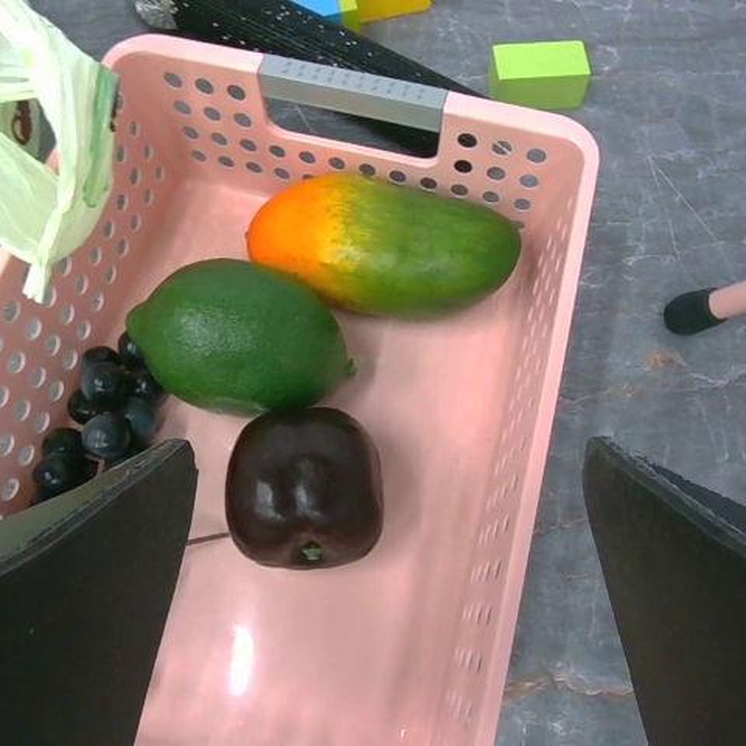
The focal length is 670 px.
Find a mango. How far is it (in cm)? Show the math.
Pixel: (384, 240)
Edge pixels: (253, 216), (505, 279)
Span in the image = √((505 - 253)² + (279 - 216)²) = 260 px
Physical span ≈ 11.6 cm
Distance from the camera = focal length × physical span / span in the image = 670 × 11.6 / 260 = 29.9 cm
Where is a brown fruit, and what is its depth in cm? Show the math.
Pixel: (303, 487)
Edge pixels: (303, 411), (303, 569)
Span in the image = 569 - 411 = 158 px
Physical span ≈ 6.1 cm
Distance from the camera = focal length × physical span / span in the image = 670 × 6.1 / 158 = 25.9 cm
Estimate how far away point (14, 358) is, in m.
0.262
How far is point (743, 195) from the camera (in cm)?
35.9
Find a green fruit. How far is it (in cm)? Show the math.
Pixel: (238, 333)
Edge pixels: (164, 386), (315, 294)
Span in the image = √((315 - 164)² + (386 - 294)²) = 177 px
Physical span ≈ 7.0 cm
Distance from the camera = focal length × physical span / span in the image = 670 × 7.0 / 177 = 26.5 cm
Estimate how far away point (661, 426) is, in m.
0.312
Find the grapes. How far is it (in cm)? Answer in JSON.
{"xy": [100, 428], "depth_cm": 26.5}
